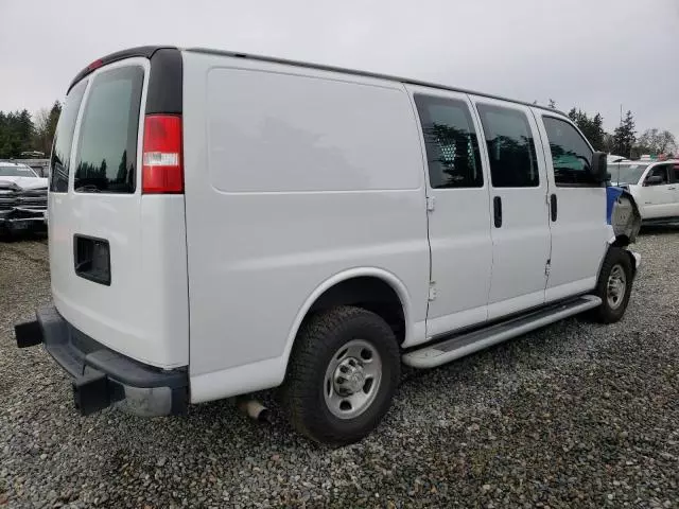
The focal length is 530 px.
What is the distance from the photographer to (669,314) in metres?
5.92

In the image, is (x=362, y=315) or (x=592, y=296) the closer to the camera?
(x=362, y=315)

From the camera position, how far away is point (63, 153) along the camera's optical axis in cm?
326

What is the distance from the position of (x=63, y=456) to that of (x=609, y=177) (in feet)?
16.3

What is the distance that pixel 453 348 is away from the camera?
3.60 m

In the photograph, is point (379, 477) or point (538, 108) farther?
point (538, 108)

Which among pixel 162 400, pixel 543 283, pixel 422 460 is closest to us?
pixel 162 400

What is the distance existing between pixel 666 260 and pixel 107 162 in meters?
9.92

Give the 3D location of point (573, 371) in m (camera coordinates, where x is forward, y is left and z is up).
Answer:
(4.27, -1.87, -0.94)

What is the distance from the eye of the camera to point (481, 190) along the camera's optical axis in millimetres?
3799

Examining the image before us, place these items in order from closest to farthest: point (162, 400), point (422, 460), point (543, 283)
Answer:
point (162, 400) → point (422, 460) → point (543, 283)

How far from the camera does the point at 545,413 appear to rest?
3539mm

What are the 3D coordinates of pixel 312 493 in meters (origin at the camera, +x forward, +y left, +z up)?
(2.71, 0.14, -1.22)

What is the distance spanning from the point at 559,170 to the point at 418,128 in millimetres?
1806

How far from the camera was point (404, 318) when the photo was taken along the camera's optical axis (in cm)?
342

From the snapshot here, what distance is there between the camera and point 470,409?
3.60 m

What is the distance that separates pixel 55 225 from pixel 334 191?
1768 mm

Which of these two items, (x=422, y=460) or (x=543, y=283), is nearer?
(x=422, y=460)

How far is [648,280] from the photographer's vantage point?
7840 mm

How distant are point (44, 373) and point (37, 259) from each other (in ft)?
19.9

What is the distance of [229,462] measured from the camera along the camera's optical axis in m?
2.97

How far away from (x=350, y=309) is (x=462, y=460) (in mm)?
1053

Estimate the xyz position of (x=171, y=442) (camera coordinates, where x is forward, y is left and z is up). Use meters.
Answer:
(3.17, 1.00, -1.12)
